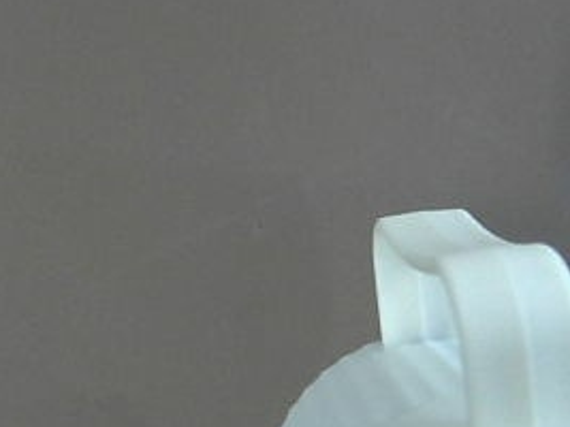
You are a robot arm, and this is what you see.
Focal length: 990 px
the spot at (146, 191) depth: 316 mm.
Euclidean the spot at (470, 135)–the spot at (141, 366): 129 mm.
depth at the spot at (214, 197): 318 mm.
